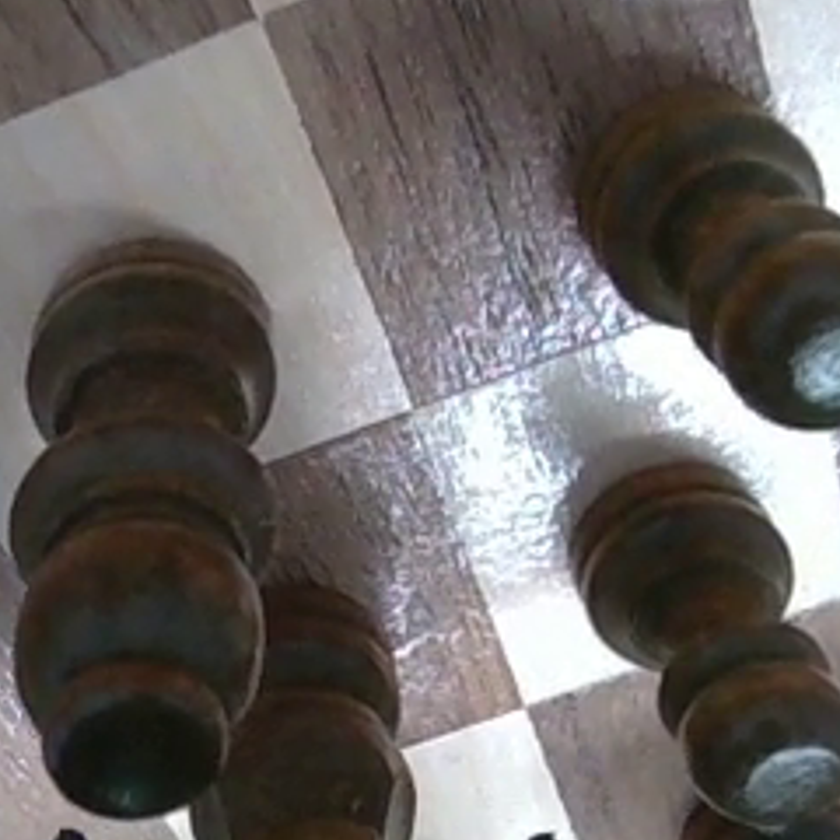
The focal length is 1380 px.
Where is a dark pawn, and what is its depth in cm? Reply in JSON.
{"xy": [712, 232], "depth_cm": 8.0}
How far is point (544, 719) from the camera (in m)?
0.12
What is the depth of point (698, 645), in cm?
9.2
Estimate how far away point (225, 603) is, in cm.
6.7
